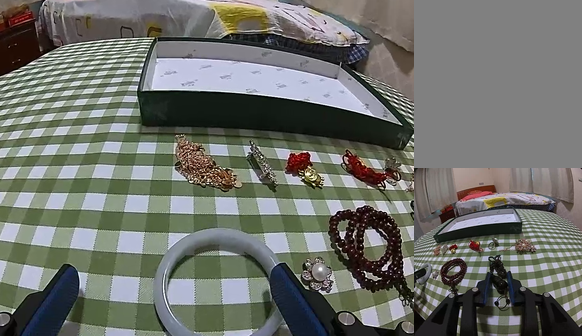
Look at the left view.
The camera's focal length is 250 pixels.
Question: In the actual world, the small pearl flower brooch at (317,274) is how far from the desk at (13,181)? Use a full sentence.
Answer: The segment joining the small pearl flower brooch at (317,274) and the desk at (13,181) has a length of 227 mm.

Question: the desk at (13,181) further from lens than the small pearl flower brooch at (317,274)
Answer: Yes

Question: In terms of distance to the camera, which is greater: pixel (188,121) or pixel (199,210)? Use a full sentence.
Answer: When pixel (188,121) and pixel (199,210) are compared by camera distance, the farther is pixel (188,121).

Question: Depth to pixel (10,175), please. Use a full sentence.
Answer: Pixel (10,175) sits 161 mm from the camera.

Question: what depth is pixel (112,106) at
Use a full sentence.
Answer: The camera sees pixel (112,106) at a depth of 245 mm.

